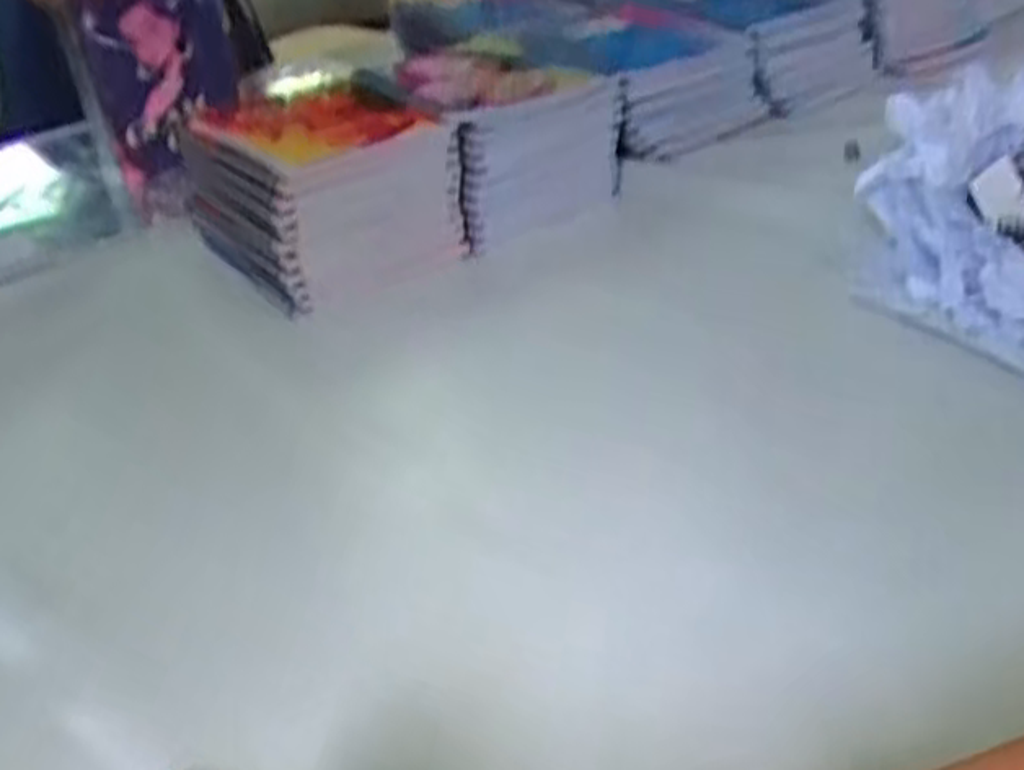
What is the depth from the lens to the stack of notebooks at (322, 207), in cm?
83.9
